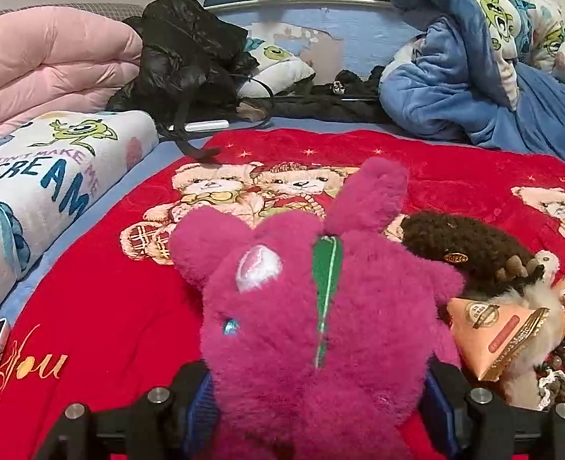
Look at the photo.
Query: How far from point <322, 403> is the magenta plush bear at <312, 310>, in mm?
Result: 27
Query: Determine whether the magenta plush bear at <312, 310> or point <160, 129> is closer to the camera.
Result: magenta plush bear at <312, 310>
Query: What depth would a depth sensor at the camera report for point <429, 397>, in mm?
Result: 74
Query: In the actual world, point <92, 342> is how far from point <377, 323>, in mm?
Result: 200
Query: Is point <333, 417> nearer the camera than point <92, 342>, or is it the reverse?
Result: point <333, 417>
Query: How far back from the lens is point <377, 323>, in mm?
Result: 84
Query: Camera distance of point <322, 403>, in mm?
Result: 71
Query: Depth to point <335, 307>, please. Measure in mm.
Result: 87
